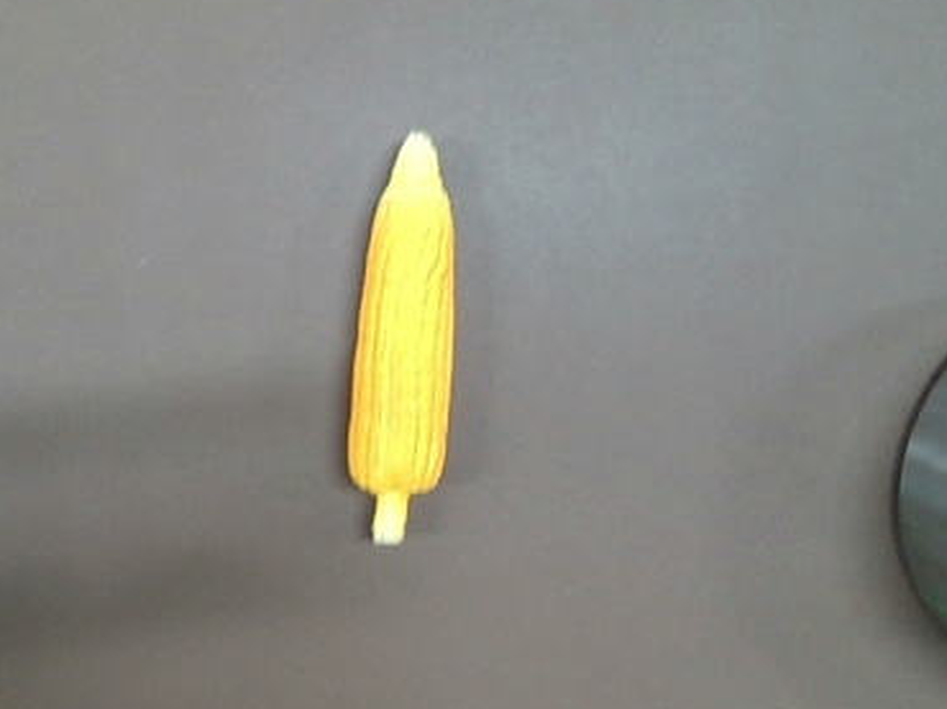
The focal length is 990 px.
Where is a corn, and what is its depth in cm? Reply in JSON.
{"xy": [403, 339], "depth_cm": 49.5}
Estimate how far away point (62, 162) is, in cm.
51.1
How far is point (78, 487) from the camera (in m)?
0.545
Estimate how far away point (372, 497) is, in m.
0.544
